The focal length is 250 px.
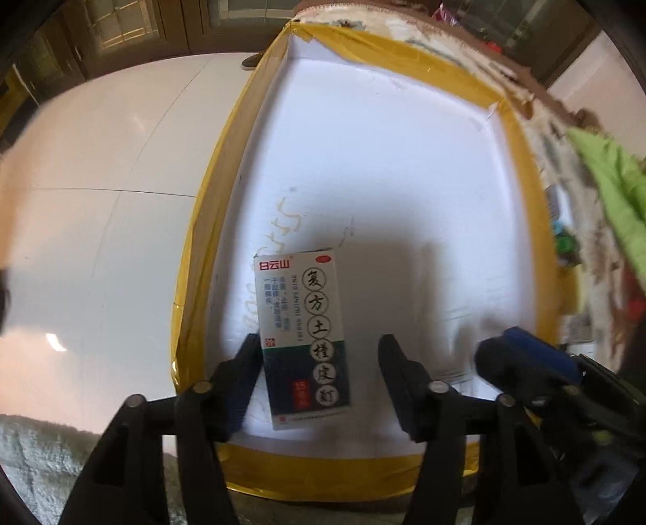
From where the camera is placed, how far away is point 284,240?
0.444 feet

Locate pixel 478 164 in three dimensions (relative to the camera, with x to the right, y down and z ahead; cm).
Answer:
(13.7, -9.4, 17.0)

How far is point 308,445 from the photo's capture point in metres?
0.116

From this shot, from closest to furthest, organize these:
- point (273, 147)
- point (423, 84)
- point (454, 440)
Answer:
1. point (454, 440)
2. point (273, 147)
3. point (423, 84)

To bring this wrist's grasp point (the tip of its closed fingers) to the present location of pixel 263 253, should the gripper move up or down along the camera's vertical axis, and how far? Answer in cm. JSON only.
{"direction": "up", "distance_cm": 4.5}

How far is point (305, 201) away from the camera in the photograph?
0.464ft

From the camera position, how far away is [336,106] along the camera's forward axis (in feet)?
0.522

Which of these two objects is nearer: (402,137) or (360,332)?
(360,332)

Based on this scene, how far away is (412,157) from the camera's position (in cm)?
15.9

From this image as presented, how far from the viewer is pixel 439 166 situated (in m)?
0.161

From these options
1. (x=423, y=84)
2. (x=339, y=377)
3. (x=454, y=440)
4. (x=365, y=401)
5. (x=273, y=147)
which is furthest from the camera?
(x=423, y=84)

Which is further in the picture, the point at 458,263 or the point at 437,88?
the point at 437,88

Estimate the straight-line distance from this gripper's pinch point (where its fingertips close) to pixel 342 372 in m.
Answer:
0.031

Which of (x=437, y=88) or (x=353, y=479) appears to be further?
(x=437, y=88)

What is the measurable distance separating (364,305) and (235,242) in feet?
0.260

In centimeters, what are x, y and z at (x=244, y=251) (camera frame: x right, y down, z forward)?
(-4.1, -1.1, 13.1)

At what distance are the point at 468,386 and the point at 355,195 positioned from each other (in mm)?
147

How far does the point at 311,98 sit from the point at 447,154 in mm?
116

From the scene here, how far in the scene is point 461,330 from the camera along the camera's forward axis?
5.54 inches

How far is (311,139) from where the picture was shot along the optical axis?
0.150 meters

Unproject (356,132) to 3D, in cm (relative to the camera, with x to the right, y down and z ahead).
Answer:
(2.5, -10.0, 15.6)

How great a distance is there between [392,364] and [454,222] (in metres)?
0.113

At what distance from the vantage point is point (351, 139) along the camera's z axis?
6.09 inches

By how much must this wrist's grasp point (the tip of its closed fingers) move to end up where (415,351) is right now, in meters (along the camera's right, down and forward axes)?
(0.056, 0.012, 0.004)

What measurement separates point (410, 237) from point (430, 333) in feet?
0.199

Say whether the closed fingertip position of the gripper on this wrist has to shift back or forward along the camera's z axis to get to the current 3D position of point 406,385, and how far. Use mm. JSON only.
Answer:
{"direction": "back", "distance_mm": 51}

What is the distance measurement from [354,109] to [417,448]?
244mm
